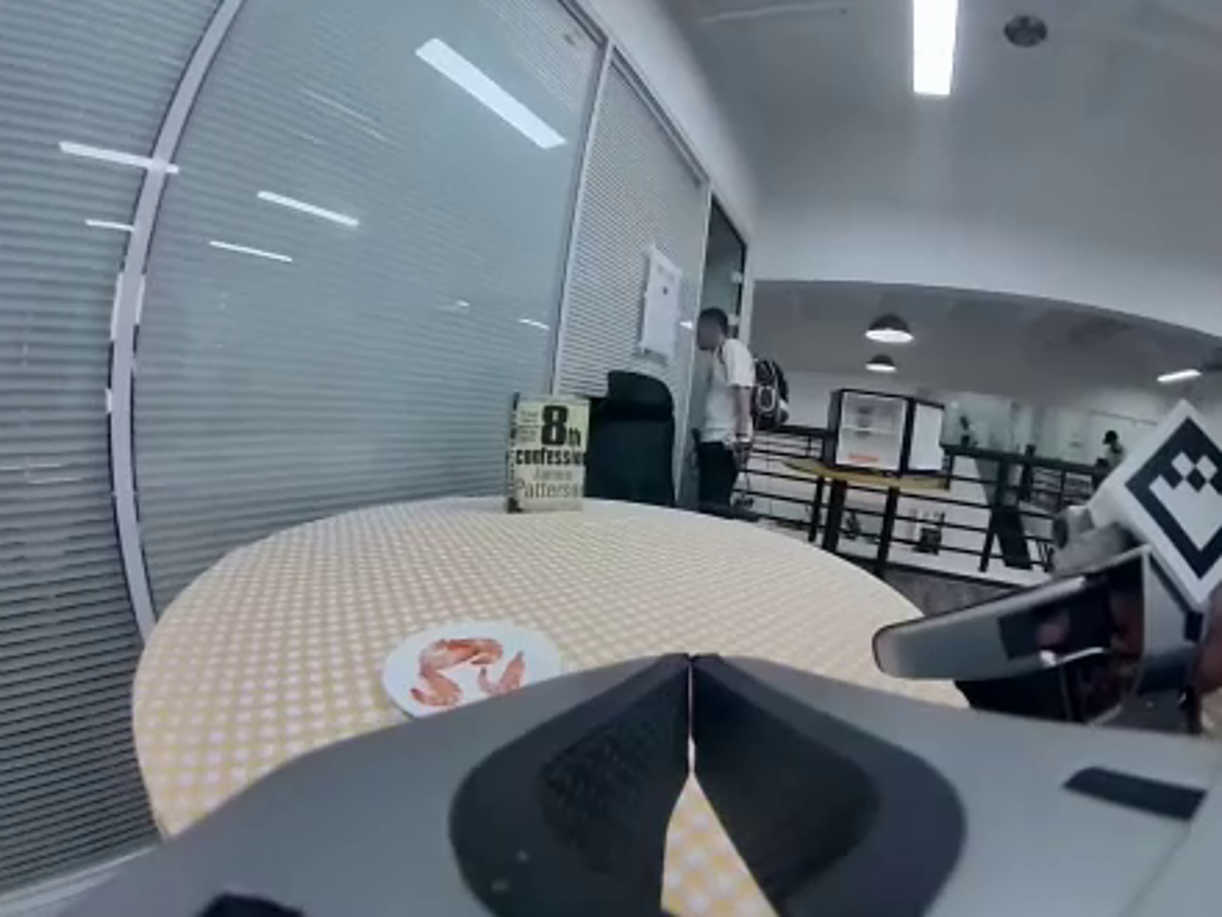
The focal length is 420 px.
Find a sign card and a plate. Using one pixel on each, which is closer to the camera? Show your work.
Sign card: at (545, 451), depth ≈ 87.1 cm
Plate: at (473, 671), depth ≈ 32.3 cm
Depths: 32.3 < 87.1
Answer: plate
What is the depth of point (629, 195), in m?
1.539
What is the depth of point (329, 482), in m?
0.725
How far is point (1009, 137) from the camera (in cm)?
200.1
